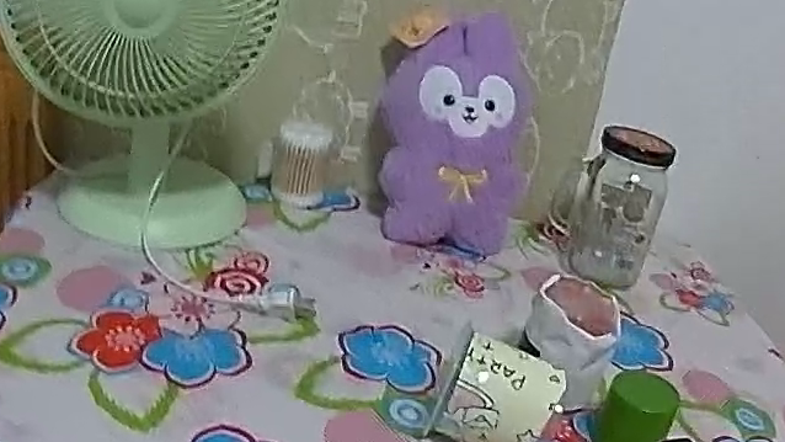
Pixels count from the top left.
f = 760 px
Is the purple plush too wide to fit between gripper fingers opened all the way to 3 in?
yes

Compared with the jar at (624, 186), is the purple plush further right or left in the photo?
left

With the jar as the fixed target, is the purple plush moved down or up in the image?
down

